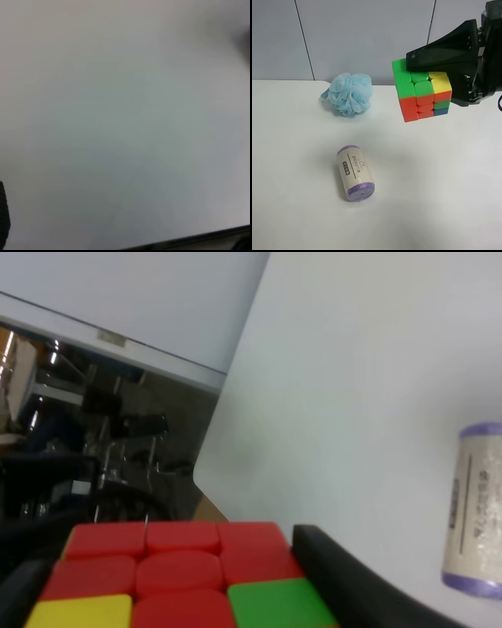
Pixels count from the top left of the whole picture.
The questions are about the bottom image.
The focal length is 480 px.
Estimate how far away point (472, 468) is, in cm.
35.7
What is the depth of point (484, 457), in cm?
35.1
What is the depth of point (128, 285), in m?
0.80
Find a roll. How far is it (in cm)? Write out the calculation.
Location: (475, 509)
Edges: (471, 425), (471, 595)
Apparent span = 595 − 425 = 170 px
Physical span ≈ 12.5 cm
Distance from the camera = focal length × physical span / apparent span = 480 × 12.5 / 170 = 35.3 cm
